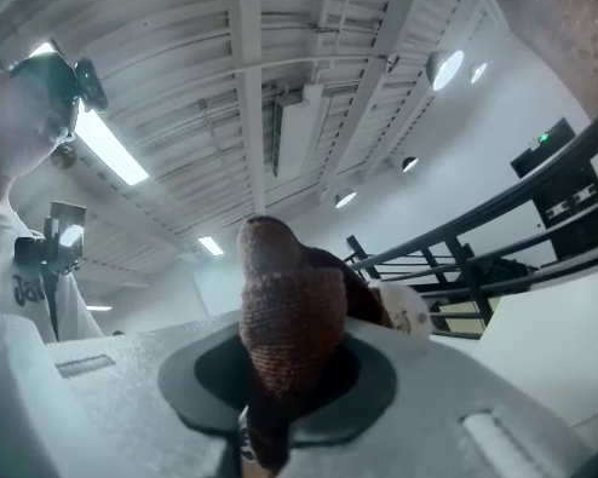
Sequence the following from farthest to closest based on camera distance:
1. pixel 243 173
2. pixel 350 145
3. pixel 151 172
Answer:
1. pixel 350 145
2. pixel 243 173
3. pixel 151 172

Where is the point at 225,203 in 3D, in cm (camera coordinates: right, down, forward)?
(-143.8, -67.5, 337.0)

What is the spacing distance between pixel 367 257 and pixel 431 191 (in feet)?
12.997

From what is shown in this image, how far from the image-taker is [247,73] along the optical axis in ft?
3.598

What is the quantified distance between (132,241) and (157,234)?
86.5cm

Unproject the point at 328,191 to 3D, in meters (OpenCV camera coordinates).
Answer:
(0.935, -1.450, 5.533)

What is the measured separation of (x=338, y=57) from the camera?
1224mm

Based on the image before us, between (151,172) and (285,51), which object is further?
(151,172)

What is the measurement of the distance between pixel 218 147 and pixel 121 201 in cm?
143.3

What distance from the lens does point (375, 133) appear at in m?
4.041

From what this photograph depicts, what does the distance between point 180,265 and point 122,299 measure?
203.2 centimetres

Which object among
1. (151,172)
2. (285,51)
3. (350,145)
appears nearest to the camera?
(285,51)

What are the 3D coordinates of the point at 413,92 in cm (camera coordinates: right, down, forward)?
(261.1, -310.7, 295.1)

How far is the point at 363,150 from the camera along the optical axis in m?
4.603

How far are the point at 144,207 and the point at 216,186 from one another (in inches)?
45.80

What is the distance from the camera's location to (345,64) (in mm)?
1750

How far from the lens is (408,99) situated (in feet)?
10.370

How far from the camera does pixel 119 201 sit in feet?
5.194

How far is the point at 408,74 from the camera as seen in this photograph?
2.431 m

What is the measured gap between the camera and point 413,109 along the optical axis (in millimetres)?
3233

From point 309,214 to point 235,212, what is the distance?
2.183 metres

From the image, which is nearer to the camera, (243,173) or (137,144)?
(137,144)

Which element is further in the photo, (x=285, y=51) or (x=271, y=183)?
(x=271, y=183)
